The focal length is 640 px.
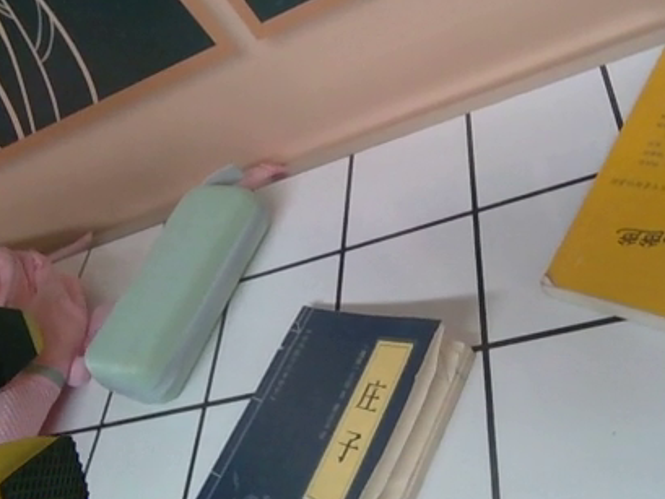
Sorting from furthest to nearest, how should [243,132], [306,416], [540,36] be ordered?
[243,132] → [540,36] → [306,416]

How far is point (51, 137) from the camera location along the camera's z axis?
601 millimetres

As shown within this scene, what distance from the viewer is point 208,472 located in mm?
407

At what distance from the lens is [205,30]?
0.494 m

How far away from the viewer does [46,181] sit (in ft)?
2.125

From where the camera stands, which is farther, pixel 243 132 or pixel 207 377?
pixel 243 132

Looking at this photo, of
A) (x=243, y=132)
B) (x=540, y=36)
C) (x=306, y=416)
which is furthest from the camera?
(x=243, y=132)

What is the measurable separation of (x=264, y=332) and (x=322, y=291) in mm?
50

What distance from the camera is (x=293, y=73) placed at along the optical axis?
51.4 cm

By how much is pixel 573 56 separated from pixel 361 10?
0.158m

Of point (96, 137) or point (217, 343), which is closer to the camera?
point (217, 343)

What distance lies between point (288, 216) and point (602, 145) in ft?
0.796

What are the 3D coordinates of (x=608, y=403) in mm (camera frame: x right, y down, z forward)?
(132, 74, 300)

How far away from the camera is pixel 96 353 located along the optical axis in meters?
0.463

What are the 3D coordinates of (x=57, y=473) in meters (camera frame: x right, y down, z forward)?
(-0.038, 0.031, 0.091)

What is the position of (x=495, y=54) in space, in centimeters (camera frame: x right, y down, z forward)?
(12.3, -14.7, 47.3)

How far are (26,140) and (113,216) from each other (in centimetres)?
11.2

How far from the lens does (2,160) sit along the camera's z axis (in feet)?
2.072

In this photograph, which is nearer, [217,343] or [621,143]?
[621,143]

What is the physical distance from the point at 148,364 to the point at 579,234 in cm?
28.7

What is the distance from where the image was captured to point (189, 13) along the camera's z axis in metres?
0.485

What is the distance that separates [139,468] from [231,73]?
0.304m

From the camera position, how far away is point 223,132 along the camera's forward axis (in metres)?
0.571
